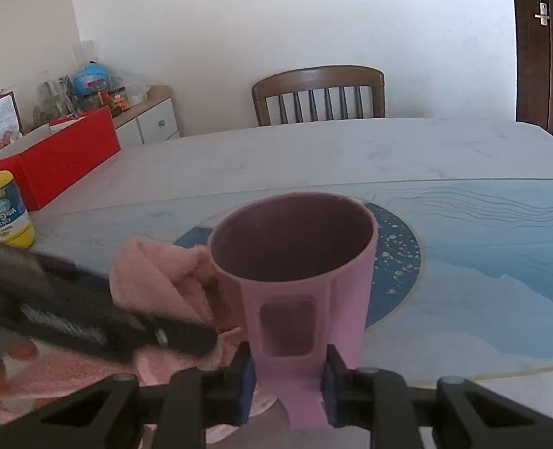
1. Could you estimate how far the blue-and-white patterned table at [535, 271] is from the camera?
Estimated at 266 mm.
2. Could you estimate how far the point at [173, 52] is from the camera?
Estimated at 1320 mm.
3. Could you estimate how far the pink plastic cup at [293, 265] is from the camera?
Estimated at 188 mm.
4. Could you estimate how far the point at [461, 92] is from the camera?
Estimated at 1244 mm.
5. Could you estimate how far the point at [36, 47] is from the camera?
Estimated at 1088 mm.
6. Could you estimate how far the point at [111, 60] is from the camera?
Estimated at 1358 mm.
